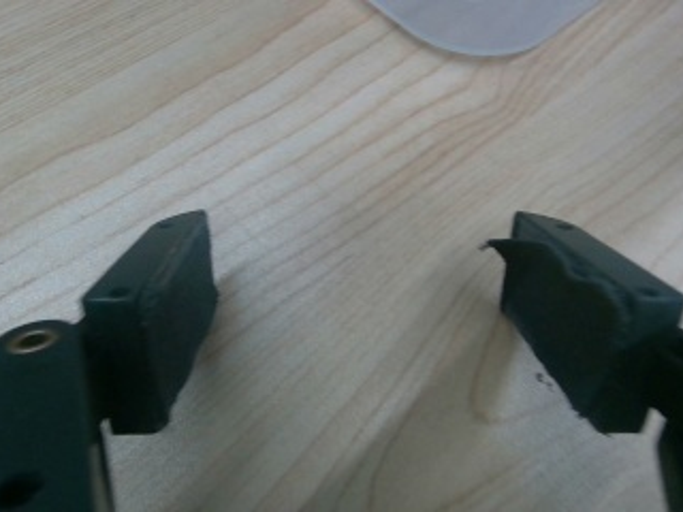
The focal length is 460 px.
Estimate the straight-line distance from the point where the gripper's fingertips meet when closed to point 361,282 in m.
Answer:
0.006

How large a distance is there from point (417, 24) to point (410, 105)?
0.107 feet

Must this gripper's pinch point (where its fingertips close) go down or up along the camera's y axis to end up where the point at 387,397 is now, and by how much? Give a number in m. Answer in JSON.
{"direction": "down", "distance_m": 0.030}

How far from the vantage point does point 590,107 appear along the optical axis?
14.2 centimetres

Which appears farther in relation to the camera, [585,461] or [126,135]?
[126,135]

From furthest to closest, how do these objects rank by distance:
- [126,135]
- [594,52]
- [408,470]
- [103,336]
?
[594,52] > [126,135] > [408,470] > [103,336]

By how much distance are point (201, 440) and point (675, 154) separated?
0.492ft

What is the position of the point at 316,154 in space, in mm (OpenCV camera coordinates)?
(-7, -28, 129)

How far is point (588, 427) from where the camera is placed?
0.104 metres

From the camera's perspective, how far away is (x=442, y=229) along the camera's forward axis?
12.2cm

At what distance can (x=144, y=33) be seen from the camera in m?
0.142

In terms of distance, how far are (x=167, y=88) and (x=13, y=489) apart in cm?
11.6

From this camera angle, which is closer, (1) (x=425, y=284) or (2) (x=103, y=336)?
(2) (x=103, y=336)

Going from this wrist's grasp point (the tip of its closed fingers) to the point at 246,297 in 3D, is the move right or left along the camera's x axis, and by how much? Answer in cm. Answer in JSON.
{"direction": "left", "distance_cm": 2.9}

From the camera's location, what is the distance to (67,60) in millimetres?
136

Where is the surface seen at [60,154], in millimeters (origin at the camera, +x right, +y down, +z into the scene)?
(-77, -28, 124)

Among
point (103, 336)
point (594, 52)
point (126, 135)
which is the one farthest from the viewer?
point (594, 52)

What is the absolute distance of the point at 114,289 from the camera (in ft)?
0.223

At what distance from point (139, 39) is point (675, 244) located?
16.5 cm

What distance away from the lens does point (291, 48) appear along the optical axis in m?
0.144

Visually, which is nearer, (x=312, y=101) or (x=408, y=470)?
(x=408, y=470)

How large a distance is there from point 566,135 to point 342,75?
0.225 ft

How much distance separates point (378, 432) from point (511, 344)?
3.8 cm

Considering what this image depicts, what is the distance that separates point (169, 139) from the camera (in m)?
0.128

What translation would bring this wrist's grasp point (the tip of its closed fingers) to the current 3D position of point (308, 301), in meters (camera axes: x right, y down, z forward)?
(-0.014, 0.009, 0.000)

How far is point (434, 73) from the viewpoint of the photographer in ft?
0.469

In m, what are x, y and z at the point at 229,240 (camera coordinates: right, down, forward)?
(-0.029, -0.004, 0.117)
